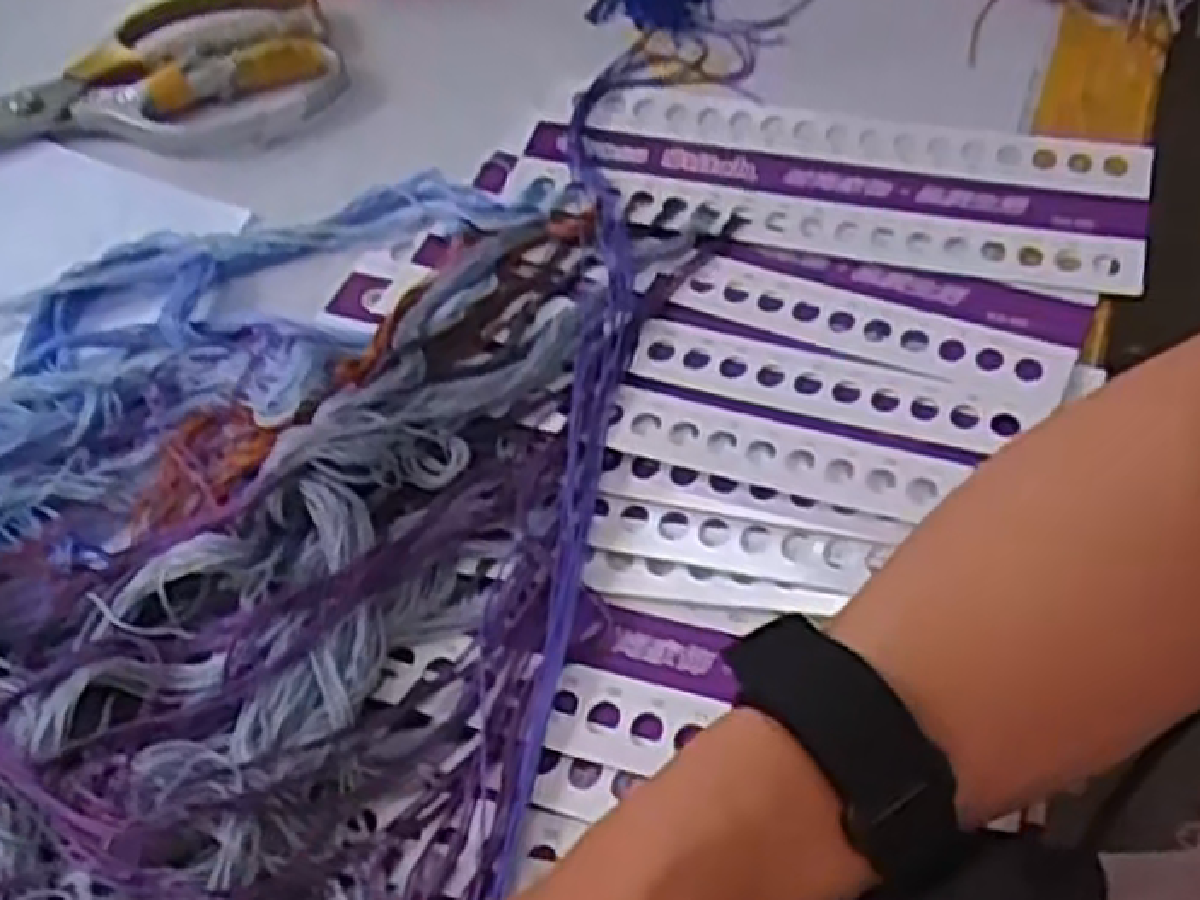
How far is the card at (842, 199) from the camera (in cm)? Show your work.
Edges: (590, 155), (1148, 227)
Actual size ≈ 22.3 cm
Size in pixels = √((1148 − 590)² + (227 − 155)²) = 563 px
Focal length ≈ 1290 px
Distance from the camera = focal length × actual size ÷ size in pixels = 1290 × 22.3 ÷ 563 = 51.1 cm
